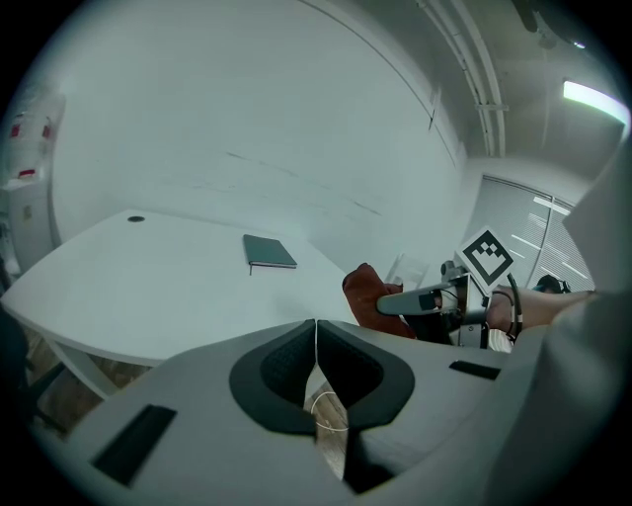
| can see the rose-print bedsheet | nope |
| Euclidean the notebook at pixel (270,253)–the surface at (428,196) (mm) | 1683 |
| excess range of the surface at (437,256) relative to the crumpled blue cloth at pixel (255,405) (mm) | crumpled blue cloth not found |
